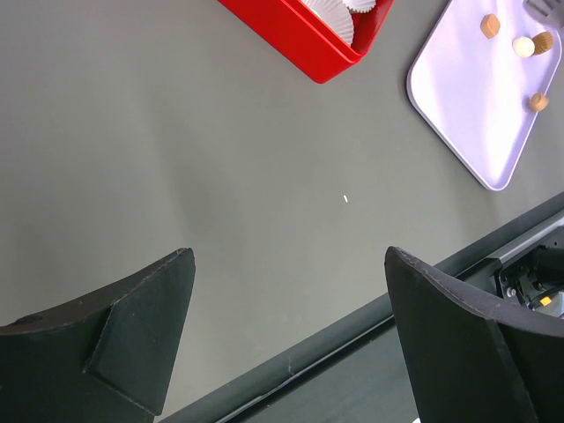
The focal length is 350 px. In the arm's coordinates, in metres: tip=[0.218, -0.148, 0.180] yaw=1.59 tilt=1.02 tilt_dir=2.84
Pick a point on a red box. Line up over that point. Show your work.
Red box: at (285, 22)
Where the gripper would land: (203, 247)
Error right in the picture ≈ 0.056 m
Error up in the picture ≈ 0.191 m
Picture right, in the arm's axes = (cos(yaw), sin(yaw)) = (cos(1.59), sin(1.59)) = (-0.019, 1.000)
Picture up, in the arm's axes = (-sin(yaw), cos(yaw)) = (-1.000, -0.019)
Move = error right × picture right + error up × picture up = 0.056 × (-0.019, 1.000) + 0.191 × (-1.000, -0.019) = (-0.192, 0.052) m
New position = tip + move = (0.218, -0.148) + (-0.192, 0.052) = (0.026, -0.096) m
Length of the move = √((-0.192)² + 0.052²) = 0.199 m
Lined up to begin with (within 0.02 m)? 0.199 ≥ 0.02, so no
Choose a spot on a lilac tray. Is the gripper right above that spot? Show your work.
Lilac tray: at (471, 87)
Where the gripper would land: (203, 247)
Error right in the picture ≈ 0.353 m
Error up in the picture ≈ 0.207 m
Picture right, in the arm's axes = (cos(yaw), sin(yaw)) = (cos(1.59), sin(1.59)) = (-0.019, 1.000)
Picture up, in the arm's axes = (-sin(yaw), cos(yaw)) = (-1.000, -0.019)
Move = error right × picture right + error up × picture up = 0.353 × (-0.019, 1.000) + 0.207 × (-1.000, -0.019) = (-0.214, 0.349) m
New position = tip + move = (0.218, -0.148) + (-0.214, 0.349) = (0.004, 0.201) m
Length of the move = √((-0.214)² + 0.349²) = 0.409 m
Lined up (within 0.02 m)? 0.409 ≥ 0.02, so no
